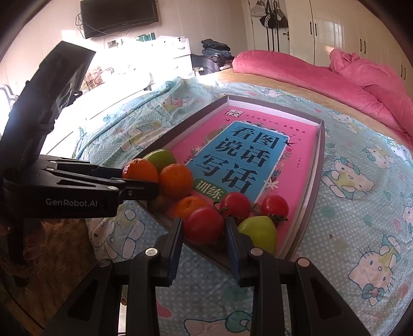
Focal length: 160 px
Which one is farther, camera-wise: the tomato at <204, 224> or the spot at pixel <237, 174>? the spot at pixel <237, 174>
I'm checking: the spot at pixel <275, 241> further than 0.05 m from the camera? yes
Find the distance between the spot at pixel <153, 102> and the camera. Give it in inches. 18.0 in
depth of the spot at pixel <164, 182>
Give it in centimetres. 17.0 cm
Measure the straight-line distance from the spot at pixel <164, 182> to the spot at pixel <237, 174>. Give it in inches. 3.6 in
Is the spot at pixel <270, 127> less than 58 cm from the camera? yes
